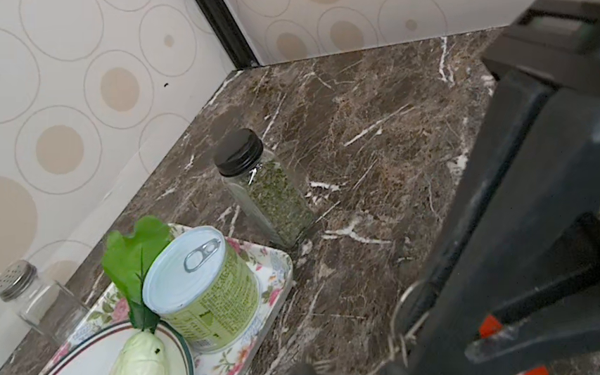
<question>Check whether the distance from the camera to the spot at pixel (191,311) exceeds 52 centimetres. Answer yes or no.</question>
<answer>no</answer>
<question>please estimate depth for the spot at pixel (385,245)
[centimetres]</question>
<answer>About 40.1 centimetres from the camera.</answer>
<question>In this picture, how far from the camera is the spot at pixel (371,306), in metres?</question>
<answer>0.372 metres.</answer>
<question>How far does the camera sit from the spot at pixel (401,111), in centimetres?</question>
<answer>Its depth is about 50.3 centimetres.</answer>
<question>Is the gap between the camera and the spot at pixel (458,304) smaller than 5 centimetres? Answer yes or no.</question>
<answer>no</answer>
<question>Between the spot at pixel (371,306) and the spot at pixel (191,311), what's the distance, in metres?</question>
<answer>Around 0.136 metres, point to point.</answer>
